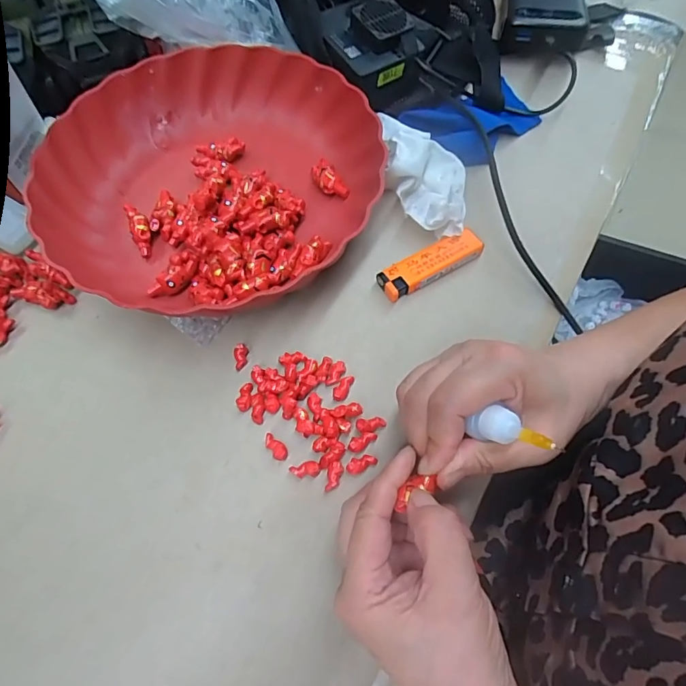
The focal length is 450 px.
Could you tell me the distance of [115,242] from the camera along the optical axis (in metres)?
0.34

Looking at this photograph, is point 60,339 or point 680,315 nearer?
point 680,315

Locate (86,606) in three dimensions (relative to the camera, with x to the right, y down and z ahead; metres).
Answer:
(-0.138, 0.142, 0.241)

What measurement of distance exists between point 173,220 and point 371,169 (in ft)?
0.51

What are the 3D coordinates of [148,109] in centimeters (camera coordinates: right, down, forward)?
(-16.8, -20.2, 38.7)

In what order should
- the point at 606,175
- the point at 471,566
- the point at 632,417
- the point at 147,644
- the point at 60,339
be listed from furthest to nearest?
1. the point at 606,175
2. the point at 60,339
3. the point at 147,644
4. the point at 632,417
5. the point at 471,566

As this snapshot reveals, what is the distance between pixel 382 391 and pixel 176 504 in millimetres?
143

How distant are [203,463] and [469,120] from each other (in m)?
0.33

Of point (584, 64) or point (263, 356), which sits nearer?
point (263, 356)

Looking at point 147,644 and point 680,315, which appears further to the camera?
point 680,315

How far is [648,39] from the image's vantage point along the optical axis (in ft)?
1.48

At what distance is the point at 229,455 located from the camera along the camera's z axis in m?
0.28

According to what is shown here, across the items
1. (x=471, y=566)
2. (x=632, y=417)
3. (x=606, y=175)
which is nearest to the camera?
(x=471, y=566)

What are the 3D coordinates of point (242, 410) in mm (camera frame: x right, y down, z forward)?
(-64, 43, 285)

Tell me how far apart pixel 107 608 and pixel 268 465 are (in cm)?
11.1

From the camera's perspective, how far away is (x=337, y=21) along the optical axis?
388mm

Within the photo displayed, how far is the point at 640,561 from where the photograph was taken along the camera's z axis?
0.17 m

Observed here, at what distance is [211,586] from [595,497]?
20.4cm

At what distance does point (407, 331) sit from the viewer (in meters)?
0.31

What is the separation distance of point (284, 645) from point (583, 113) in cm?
45.9

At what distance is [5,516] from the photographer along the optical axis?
265 millimetres

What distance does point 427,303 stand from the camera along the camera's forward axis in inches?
12.67

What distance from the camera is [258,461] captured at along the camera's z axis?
275 mm
